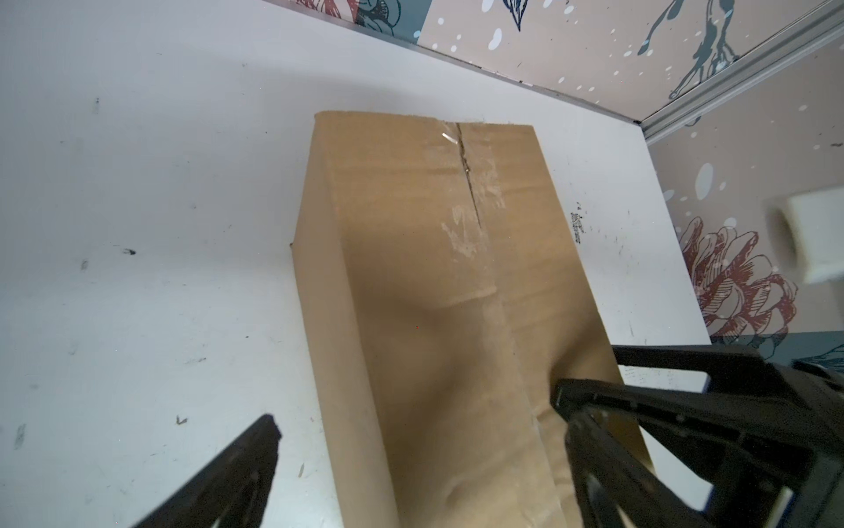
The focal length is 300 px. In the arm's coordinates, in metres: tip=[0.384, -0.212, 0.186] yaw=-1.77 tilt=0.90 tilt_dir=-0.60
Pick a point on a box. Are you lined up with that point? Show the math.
Box: pixel (449, 312)
Going straight down, the gripper lands at: (399, 422)
Gap right in the picture ≈ 0.021 m
Gap up in the picture ≈ 0.038 m
Picture right, in the arm's axes = (cos(yaw), sin(yaw)) = (cos(-1.77), sin(-1.77)) = (-0.198, -0.980)
Picture up, in the arm's axes = (-sin(yaw), cos(yaw)) = (0.980, -0.198)
Move = gap right × picture right + gap up × picture up = 0.021 × (-0.198, -0.980) + 0.038 × (0.980, -0.198) = (0.033, -0.028) m
Target = tip + move = (0.384, -0.212) + (0.033, -0.028) = (0.417, -0.240) m
Distance to move = √(0.033² + (-0.028)²) = 0.043 m
Lined up (within 0.02 m)? 0.043 ≥ 0.02, so no
